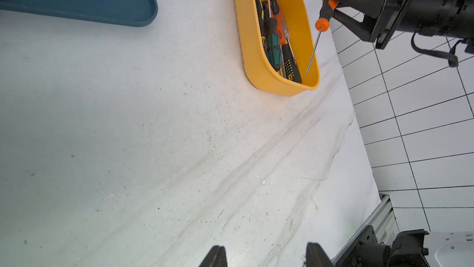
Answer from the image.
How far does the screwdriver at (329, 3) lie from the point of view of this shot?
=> 0.252 m
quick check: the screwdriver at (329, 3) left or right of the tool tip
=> right
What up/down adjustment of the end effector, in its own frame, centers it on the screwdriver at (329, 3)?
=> up: 0.121 m
